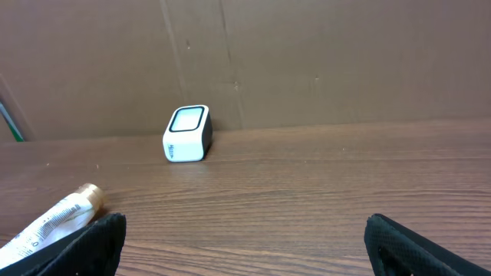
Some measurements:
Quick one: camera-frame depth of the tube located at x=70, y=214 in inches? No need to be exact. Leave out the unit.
14

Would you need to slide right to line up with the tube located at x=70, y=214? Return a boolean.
False

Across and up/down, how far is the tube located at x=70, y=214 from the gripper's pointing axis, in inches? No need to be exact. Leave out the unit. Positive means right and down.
-10, 7

